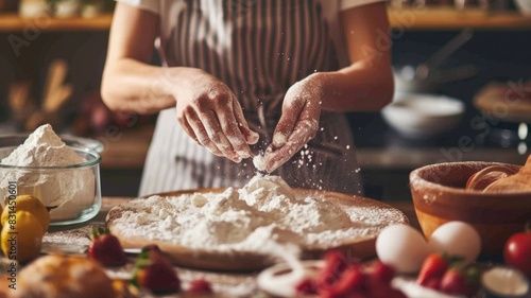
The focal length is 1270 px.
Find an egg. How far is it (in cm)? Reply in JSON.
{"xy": [403, 248], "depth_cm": 126.8}
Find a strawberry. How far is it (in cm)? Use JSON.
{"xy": [155, 273], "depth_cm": 119.8}
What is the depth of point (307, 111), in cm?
150.8
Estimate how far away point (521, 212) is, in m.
1.326
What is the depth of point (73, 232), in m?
1.459
